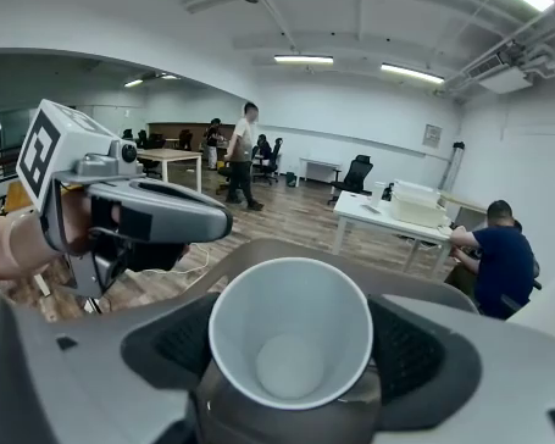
What's the spatial distance between pixel (x=292, y=83) and the white table @ (x=381, y=216)?
15.8 feet

Give me the range from the camera to the white table @ (x=381, y=216).
3.7 feet

Can you tell how far pixel (x=311, y=149) is from the camera?
15.4 feet

Which is closest to the camera between pixel (x=136, y=121) and pixel (x=317, y=238)?
Pixel (x=317, y=238)

